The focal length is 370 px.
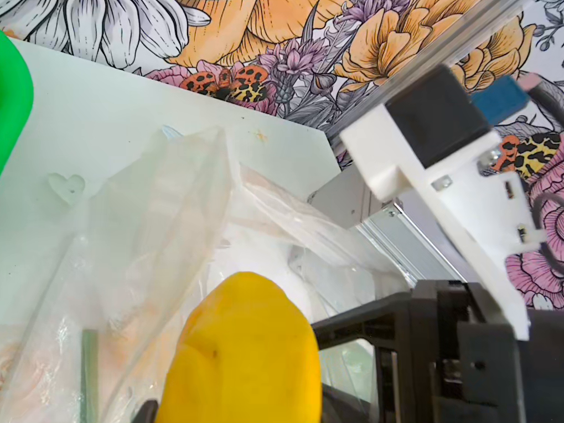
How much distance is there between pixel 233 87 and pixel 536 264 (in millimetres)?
520

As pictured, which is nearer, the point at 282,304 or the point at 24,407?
the point at 282,304

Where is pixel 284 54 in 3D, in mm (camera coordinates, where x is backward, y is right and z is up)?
(-559, -1, 219)

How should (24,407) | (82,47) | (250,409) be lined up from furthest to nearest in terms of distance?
(82,47) > (24,407) > (250,409)

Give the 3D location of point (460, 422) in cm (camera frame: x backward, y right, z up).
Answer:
(-11.9, 5.3, -5.9)

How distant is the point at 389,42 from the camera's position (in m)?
0.64

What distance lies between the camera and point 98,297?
31.1cm

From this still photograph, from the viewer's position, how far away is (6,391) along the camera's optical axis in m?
0.24

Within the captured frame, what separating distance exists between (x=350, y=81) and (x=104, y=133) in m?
0.46

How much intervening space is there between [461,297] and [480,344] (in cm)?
4.3

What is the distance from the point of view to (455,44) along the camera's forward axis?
0.67m

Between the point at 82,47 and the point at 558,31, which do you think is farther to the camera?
the point at 558,31

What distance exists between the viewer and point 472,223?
0.500 ft

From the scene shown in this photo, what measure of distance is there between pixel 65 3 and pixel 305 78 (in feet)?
1.22

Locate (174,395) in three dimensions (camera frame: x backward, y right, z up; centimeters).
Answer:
(-7.9, -2.4, -3.8)

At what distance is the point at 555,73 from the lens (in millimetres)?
598

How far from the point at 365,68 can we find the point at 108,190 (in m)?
0.49

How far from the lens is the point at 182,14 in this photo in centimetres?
43.1

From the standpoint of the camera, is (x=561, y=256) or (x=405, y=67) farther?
(x=405, y=67)

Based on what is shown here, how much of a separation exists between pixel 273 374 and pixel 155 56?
47.6 centimetres

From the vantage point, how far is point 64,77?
391 mm

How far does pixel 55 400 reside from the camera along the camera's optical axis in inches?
10.07

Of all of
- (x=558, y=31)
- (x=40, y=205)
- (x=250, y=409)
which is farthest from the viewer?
(x=558, y=31)
